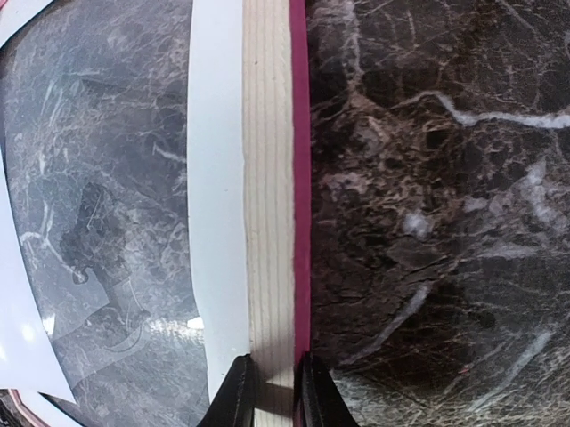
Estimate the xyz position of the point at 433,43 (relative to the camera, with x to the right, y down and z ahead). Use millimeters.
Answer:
(48, -53, 76)

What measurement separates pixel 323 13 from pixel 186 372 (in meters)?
0.15

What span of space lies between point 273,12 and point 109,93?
9.0 centimetres

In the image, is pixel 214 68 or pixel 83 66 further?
pixel 83 66

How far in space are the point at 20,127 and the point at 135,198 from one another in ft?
0.45

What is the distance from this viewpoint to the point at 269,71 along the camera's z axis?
0.07 metres

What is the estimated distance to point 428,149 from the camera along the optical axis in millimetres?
81

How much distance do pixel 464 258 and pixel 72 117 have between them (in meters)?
0.18

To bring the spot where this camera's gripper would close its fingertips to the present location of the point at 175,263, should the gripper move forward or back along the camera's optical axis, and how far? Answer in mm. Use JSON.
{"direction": "forward", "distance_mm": 23}

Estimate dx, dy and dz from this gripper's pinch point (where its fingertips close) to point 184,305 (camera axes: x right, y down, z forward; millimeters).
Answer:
(-38, -14, 24)

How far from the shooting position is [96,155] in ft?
0.41

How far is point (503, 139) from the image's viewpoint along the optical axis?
0.07 meters

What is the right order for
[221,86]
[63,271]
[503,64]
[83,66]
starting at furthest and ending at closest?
1. [63,271]
2. [83,66]
3. [221,86]
4. [503,64]

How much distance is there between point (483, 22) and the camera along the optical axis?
0.225 feet

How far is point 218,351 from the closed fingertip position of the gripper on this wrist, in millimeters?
32

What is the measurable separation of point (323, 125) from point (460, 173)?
0.146ft

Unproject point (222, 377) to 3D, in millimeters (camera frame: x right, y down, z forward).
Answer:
(-23, 70, 116)

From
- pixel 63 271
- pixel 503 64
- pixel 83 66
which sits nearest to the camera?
pixel 503 64

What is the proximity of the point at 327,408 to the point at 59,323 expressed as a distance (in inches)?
7.41

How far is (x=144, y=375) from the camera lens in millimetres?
134

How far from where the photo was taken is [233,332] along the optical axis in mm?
106

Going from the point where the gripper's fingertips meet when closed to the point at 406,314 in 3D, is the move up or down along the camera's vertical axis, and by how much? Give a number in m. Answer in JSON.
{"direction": "up", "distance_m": 0.020}

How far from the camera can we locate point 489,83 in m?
0.07

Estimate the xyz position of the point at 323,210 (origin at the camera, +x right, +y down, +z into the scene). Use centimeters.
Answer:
(1.5, -0.1, 9.4)

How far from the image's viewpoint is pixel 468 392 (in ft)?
0.27

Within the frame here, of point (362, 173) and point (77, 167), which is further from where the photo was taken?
point (77, 167)

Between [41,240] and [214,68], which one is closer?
[214,68]
